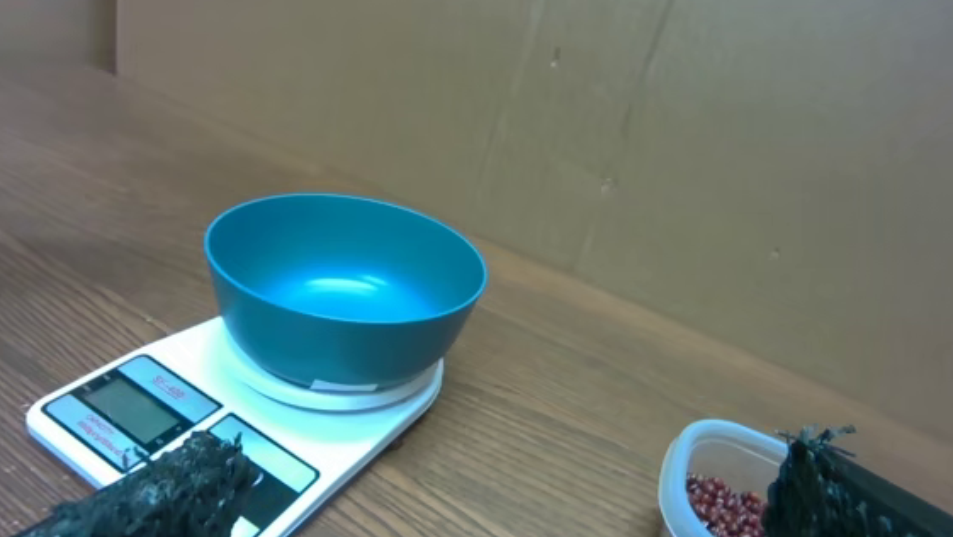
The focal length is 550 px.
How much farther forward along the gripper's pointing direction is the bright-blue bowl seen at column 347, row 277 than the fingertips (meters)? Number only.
0.298

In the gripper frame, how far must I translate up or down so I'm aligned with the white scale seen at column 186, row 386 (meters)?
0.121 down

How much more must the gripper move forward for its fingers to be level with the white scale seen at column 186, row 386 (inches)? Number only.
7.1

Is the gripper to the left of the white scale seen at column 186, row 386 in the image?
No

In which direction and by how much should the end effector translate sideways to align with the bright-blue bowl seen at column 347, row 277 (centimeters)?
12.8 to the left

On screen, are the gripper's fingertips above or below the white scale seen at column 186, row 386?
Below

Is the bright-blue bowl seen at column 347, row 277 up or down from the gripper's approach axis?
down

